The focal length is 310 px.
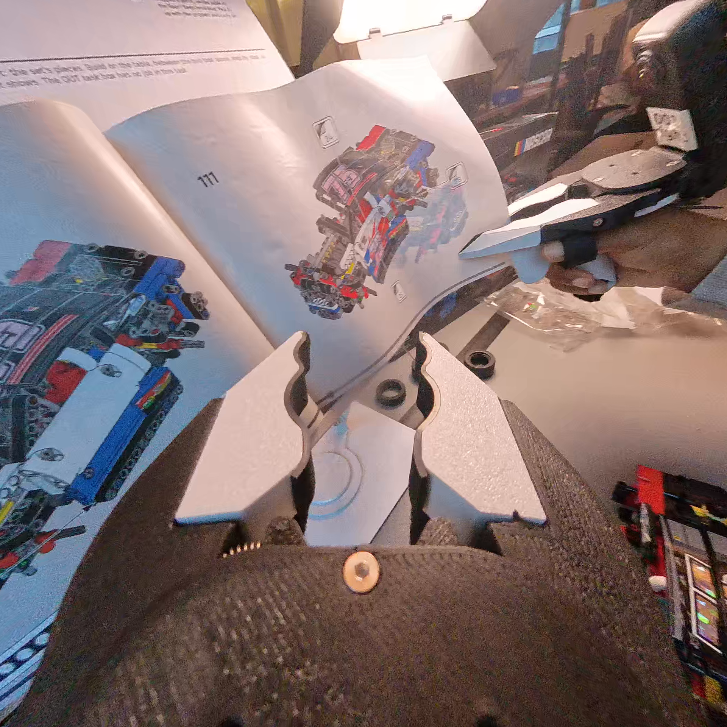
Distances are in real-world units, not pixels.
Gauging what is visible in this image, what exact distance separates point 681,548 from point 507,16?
1.917 ft

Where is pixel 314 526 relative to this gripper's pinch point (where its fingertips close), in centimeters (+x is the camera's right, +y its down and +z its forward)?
(-5.1, 18.6, 17.0)

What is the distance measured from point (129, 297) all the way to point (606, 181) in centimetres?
32.5

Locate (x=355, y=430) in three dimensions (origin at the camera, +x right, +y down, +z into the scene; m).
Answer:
(-0.010, 0.090, 0.408)

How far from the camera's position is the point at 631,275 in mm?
276

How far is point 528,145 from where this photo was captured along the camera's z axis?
0.461 metres

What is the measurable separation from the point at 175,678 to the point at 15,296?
14.5 centimetres

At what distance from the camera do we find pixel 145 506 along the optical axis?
0.208ft

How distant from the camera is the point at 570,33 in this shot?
4.735ft

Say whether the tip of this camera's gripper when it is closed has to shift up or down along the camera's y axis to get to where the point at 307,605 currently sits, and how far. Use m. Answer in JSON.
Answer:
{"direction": "down", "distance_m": 0.051}

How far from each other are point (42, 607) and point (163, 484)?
13.1 centimetres

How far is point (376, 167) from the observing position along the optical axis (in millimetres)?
242

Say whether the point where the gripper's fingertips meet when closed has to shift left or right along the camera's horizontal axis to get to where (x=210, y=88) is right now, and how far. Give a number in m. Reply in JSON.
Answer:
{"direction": "left", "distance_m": 0.103}

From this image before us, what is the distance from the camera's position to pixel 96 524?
137 mm

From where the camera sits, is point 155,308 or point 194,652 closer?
point 194,652

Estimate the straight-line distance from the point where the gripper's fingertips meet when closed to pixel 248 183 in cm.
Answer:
13.1

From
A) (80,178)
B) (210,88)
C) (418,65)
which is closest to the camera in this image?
(80,178)

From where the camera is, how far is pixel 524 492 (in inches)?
2.63

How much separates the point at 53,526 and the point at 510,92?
2.054 feet

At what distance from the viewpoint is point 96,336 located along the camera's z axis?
131mm

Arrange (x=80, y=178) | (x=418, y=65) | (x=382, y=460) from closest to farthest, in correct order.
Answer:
(x=80, y=178)
(x=418, y=65)
(x=382, y=460)

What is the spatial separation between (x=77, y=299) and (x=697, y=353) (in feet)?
2.074

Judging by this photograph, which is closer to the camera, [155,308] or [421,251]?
[155,308]

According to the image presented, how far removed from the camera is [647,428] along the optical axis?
0.345 m

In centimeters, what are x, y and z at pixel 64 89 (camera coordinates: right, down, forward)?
(-15.0, -13.7, 15.3)

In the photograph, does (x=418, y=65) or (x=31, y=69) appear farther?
(x=418, y=65)

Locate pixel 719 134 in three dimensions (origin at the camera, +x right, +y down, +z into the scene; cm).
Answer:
(23.3, -15.0, 20.0)
